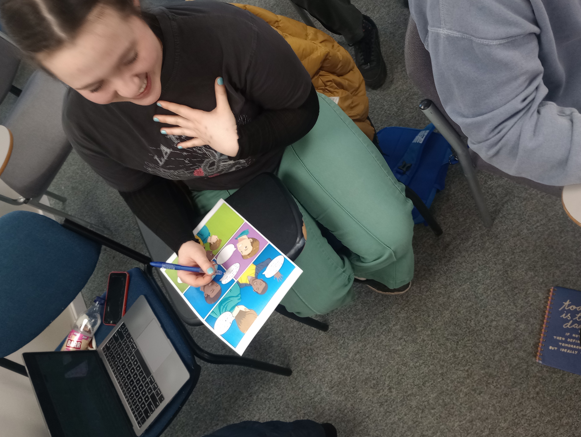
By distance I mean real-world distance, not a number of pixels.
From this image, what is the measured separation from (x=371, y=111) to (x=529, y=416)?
123 centimetres

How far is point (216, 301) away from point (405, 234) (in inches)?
20.0

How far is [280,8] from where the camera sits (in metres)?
1.91

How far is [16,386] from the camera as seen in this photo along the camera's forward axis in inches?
54.7

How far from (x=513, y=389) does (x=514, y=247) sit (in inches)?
17.7

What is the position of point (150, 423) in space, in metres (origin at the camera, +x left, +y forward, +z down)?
(0.38, 1.04, 0.56)

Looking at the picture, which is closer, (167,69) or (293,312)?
(167,69)

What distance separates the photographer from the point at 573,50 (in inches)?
28.7

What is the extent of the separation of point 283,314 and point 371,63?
1.09 metres

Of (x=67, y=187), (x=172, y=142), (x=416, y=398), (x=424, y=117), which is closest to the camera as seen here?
(x=172, y=142)

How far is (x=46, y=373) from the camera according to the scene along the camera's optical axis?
1001 millimetres

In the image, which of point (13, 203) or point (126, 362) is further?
point (13, 203)

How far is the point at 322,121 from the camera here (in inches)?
38.9

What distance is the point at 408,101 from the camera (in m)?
1.58

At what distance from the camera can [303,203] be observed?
3.39ft

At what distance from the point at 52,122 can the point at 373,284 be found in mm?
1431

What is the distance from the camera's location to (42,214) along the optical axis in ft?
4.87

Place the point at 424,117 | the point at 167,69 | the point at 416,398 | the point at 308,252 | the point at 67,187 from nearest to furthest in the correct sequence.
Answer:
the point at 167,69, the point at 308,252, the point at 416,398, the point at 424,117, the point at 67,187

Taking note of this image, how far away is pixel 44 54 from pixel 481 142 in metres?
0.73

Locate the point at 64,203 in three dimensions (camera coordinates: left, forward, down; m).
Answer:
(1.18, 2.01, -0.08)

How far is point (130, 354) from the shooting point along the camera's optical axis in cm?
110

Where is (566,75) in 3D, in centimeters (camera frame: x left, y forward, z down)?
(-56, 76, -29)

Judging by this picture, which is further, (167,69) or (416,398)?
(416,398)
